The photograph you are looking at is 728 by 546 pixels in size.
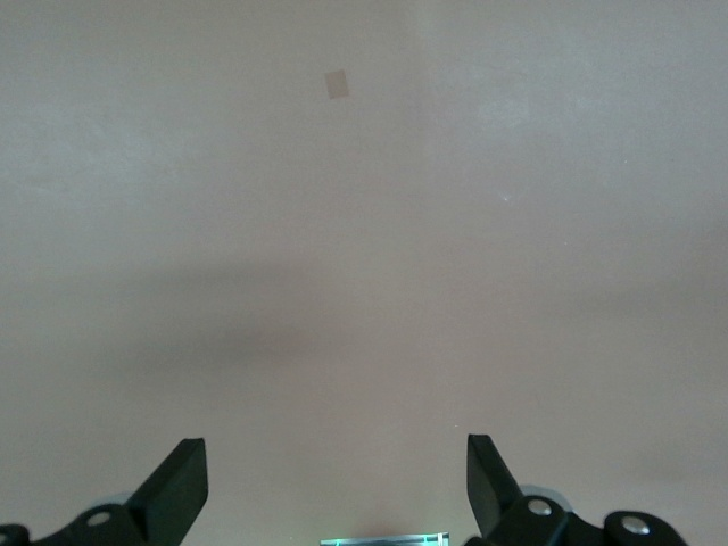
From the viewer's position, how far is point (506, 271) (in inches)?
22.19

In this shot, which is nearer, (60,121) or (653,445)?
(60,121)

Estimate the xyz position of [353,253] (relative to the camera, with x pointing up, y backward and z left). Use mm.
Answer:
(31, -559, 18)

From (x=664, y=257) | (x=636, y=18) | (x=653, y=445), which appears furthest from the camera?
(x=653, y=445)

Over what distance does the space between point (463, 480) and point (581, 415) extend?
0.192 metres

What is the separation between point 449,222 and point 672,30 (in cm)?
32.6

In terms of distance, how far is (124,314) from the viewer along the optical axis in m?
0.581

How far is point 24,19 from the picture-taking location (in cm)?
49.7

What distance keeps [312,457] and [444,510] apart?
213mm

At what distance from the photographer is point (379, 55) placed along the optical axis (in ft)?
1.651

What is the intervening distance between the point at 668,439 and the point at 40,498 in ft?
3.011

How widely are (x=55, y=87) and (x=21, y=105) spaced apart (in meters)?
0.048

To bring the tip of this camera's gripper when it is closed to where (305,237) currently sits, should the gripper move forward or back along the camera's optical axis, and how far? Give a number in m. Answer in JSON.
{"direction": "forward", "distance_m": 0.391}

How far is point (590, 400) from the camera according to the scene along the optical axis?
606 mm

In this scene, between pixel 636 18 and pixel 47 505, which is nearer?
pixel 636 18

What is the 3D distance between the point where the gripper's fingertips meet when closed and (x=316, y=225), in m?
0.411

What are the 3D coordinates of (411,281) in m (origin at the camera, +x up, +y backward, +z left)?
(-0.005, -0.567, -0.056)

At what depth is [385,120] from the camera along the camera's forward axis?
52.1cm

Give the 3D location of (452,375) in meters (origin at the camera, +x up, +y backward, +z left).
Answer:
(-0.133, -0.599, -0.115)

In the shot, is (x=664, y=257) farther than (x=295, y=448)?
No

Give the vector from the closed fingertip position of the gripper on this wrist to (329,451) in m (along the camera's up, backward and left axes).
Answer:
(-0.185, -0.464, 0.044)

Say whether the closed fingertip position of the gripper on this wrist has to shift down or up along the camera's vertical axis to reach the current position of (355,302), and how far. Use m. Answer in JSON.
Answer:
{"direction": "up", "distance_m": 0.031}

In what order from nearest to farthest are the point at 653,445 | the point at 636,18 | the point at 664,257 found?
the point at 636,18 < the point at 664,257 < the point at 653,445

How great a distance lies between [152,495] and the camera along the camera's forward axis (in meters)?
0.114

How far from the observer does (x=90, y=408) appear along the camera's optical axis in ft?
2.016

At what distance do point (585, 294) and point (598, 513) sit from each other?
1.134 feet

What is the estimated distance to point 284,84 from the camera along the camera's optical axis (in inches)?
20.16
